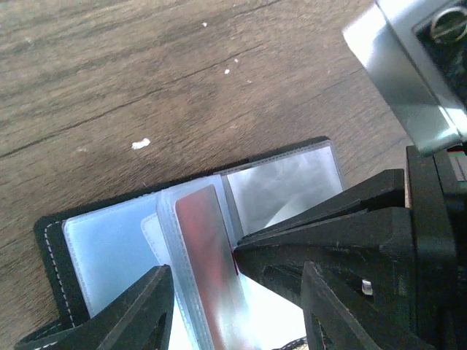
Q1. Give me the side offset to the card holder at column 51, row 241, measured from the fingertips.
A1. Left 7.8 centimeters.

